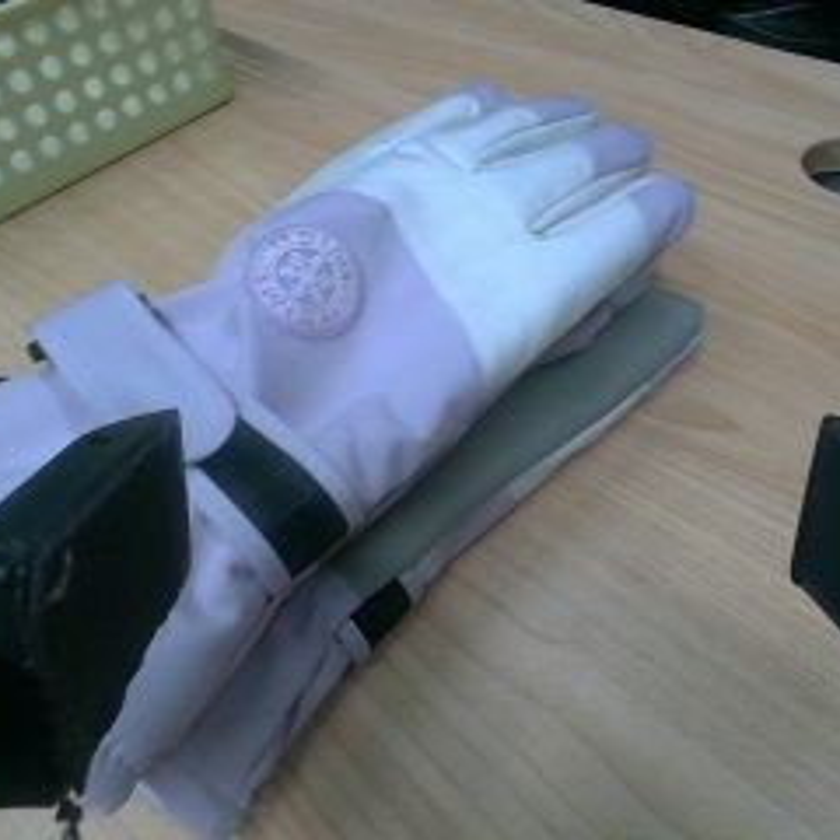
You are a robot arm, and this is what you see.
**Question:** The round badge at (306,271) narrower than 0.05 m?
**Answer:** Yes.

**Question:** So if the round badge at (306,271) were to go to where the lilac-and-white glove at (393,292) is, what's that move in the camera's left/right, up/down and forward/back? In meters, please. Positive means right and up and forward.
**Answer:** (0.021, -0.004, 0.007)

